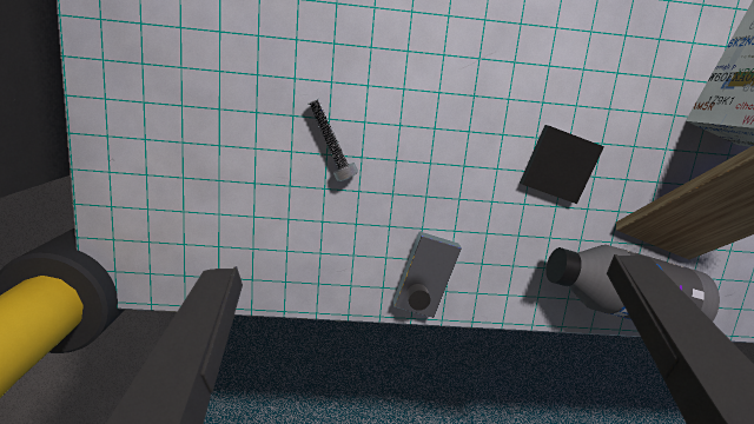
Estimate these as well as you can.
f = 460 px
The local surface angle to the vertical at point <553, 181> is 90 deg.
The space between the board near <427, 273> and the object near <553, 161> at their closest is 2.9 inches.
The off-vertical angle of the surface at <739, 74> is 0 deg.
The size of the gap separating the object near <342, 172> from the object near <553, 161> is 5.4 inches.
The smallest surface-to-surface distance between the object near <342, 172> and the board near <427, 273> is 3.0 inches.
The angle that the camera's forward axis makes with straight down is 16 deg.
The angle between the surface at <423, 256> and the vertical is 90 deg.
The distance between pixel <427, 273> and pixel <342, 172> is 4.5 inches.
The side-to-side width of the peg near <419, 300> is 0.7 inches.
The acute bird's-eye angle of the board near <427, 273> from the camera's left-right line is 71 deg.
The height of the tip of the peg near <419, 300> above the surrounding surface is 0.5 inches.
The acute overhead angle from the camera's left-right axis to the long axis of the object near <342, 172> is 66 deg.
